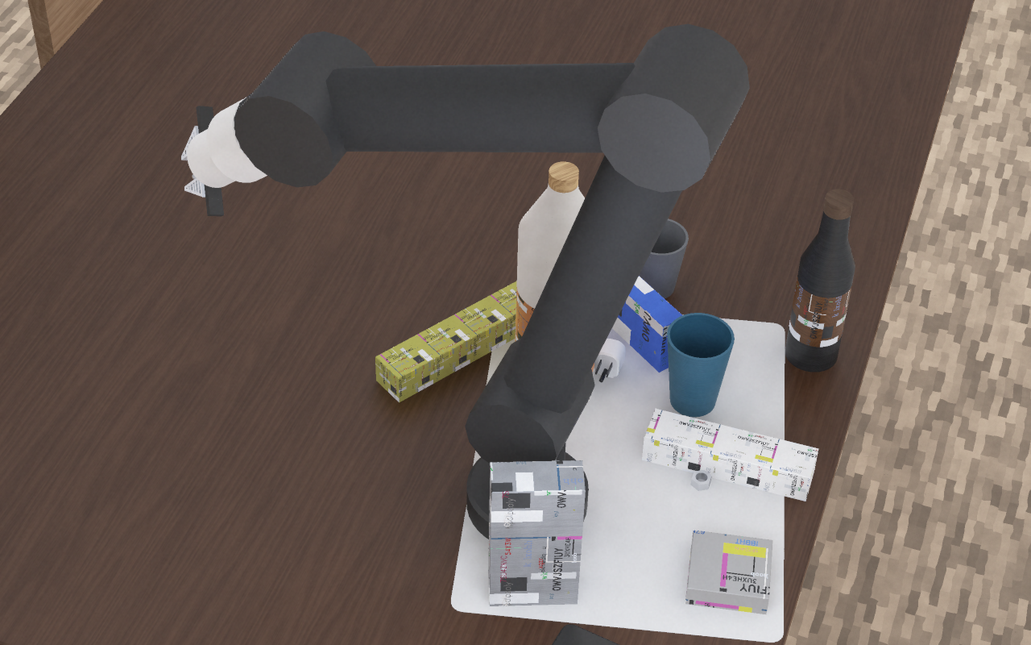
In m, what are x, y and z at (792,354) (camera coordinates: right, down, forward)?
(0.313, 0.036, 2.112)

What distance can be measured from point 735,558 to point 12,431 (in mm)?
787

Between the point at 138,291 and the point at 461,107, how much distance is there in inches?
29.24

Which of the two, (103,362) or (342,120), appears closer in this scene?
(342,120)

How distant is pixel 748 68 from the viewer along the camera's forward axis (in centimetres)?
252.6

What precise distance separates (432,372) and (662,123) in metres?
0.654

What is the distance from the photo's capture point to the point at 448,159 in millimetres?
2374

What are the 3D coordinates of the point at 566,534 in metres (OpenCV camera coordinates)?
(0.049, 0.203, 1.793)

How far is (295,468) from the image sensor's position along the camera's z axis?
1.993m

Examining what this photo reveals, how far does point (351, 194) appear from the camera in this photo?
231.9cm

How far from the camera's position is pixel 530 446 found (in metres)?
1.814

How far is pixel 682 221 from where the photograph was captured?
2296 mm

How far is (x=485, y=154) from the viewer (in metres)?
2.382

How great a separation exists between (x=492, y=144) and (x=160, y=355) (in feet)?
2.220

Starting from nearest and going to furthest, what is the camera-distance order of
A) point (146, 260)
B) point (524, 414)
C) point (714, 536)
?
point (524, 414) → point (714, 536) → point (146, 260)

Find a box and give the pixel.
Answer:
(535,532)

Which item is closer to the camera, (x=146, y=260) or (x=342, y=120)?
(x=342, y=120)

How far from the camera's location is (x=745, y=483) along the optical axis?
1984 millimetres
